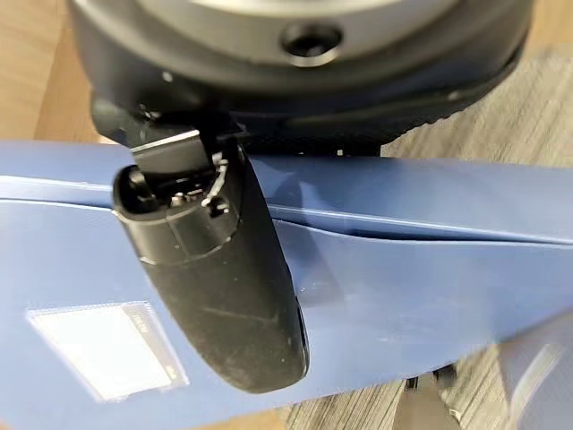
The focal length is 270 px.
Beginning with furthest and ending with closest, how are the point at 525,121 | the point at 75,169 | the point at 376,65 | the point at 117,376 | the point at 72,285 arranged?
the point at 525,121 > the point at 117,376 > the point at 72,285 > the point at 75,169 > the point at 376,65

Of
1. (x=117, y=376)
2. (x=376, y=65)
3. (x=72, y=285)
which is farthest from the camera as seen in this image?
(x=117, y=376)

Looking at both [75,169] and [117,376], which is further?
[117,376]

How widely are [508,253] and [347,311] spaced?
0.072 metres

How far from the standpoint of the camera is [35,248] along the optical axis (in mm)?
108

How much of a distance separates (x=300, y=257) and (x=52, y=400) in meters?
0.196

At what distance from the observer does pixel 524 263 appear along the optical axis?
0.110 meters

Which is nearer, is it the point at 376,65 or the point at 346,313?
the point at 376,65

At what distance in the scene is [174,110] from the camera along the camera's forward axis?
0.054m

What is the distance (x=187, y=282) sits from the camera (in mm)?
62

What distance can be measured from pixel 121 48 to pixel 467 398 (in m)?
0.735

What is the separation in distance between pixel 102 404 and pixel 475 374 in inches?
25.11

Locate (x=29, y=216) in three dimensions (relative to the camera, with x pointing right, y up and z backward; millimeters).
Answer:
(-96, 3, -100)

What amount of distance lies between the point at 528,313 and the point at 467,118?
0.544 metres

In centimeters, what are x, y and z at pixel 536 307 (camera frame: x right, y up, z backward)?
(12.7, -4.3, -13.5)

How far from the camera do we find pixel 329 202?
97mm

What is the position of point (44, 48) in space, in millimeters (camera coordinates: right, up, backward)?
(-433, 311, -471)

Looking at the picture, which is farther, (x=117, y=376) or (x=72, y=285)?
(x=117, y=376)

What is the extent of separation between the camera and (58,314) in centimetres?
13.3

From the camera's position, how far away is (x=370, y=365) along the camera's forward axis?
0.179m

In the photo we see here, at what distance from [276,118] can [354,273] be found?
3.11 inches

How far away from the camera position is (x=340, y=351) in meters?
0.165

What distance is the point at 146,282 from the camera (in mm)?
125
